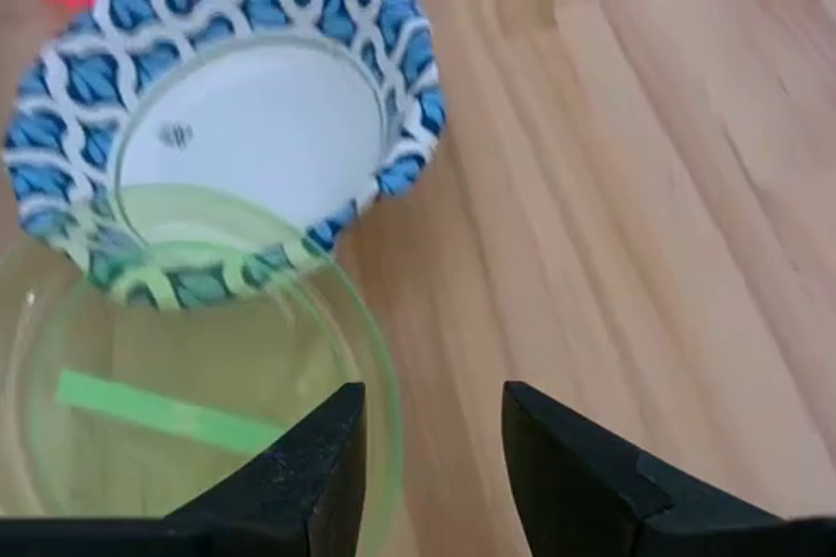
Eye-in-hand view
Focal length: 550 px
Would a person facing the camera need to reach to their right to get the blue-and-white patterned plate at 232,127? Return JSON.
=> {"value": "yes"}
Suppose a robot must pull the translucent green plastic plate at 173,398, not push it, so it lines up with the image centre. Which side of the translucent green plastic plate at 173,398 should the gripper hold, left or right? Return JSON.
=> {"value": "right"}
